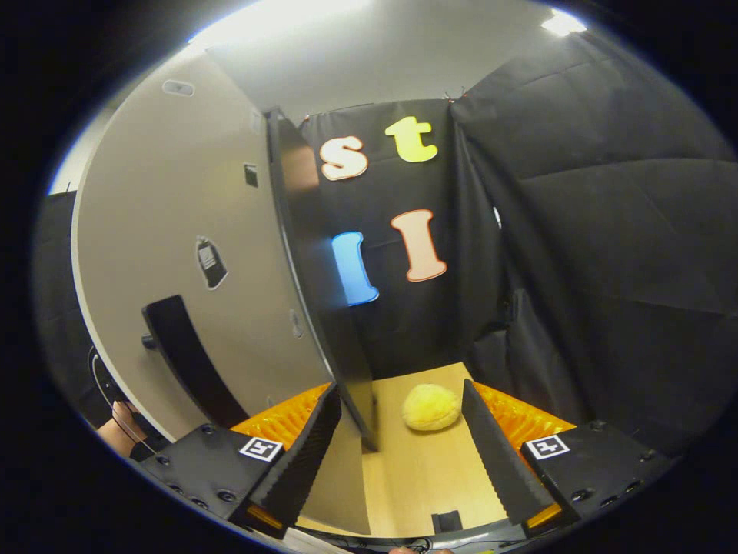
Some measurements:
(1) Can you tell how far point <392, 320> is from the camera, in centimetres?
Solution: About 90.0cm.
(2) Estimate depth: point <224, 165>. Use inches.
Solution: About 7.7in.
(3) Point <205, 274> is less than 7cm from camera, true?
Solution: No.
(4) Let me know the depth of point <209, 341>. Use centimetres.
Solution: About 14.6cm.
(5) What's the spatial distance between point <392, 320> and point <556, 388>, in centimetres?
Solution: About 66.7cm.
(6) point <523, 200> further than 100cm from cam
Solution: No.
